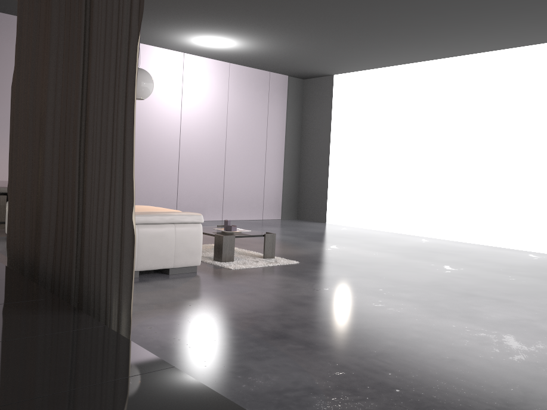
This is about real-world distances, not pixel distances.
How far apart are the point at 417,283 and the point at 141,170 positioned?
220 inches

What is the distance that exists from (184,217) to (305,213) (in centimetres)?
672

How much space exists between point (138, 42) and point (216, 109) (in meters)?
7.71

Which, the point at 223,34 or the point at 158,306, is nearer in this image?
the point at 158,306

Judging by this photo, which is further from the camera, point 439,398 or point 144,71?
point 144,71

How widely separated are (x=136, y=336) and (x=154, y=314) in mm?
441

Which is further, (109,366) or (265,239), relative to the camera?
(265,239)

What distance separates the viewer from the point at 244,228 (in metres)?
8.86

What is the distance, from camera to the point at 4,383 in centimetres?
147

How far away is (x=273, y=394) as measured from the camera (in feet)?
7.27

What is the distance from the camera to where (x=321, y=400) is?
218cm

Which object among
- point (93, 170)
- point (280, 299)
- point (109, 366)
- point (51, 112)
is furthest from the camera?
point (280, 299)

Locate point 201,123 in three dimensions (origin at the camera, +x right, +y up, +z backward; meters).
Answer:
(-1.32, 1.50, -9.61)

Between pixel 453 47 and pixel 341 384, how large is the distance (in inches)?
273

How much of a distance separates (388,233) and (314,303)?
5602 millimetres

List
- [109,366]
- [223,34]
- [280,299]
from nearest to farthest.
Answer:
[109,366] → [280,299] → [223,34]

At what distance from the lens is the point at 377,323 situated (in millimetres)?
3395

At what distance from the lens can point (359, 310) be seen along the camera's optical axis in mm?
3694

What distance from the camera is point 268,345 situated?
2850 millimetres

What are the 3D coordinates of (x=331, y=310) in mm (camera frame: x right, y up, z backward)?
(397, -726, -3653)

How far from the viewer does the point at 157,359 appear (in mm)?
1714

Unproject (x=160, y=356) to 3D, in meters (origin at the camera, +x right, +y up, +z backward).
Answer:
(-0.55, -0.74, -2.61)

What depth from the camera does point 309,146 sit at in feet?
36.4
